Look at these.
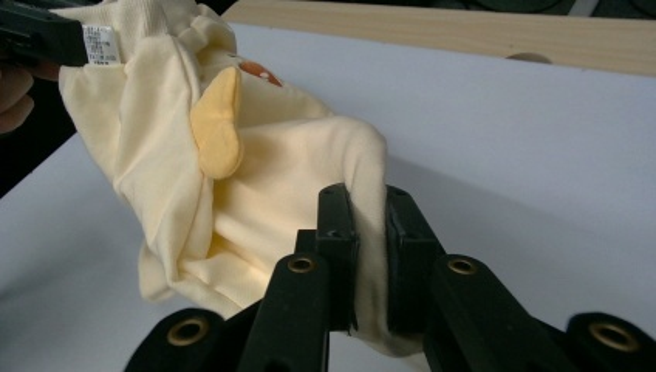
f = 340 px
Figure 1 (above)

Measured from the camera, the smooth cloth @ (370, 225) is 3.3 inches away.
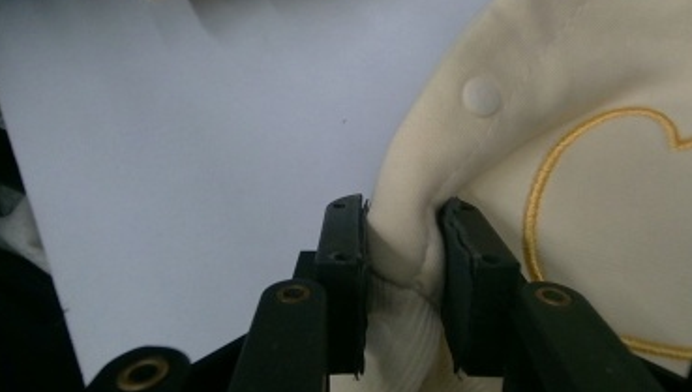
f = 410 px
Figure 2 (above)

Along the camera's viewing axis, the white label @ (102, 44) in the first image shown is 6.6 inches out.
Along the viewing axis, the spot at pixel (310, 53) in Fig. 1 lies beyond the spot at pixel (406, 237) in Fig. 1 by 14.2 inches.
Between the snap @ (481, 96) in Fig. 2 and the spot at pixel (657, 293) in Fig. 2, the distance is 2.2 inches.
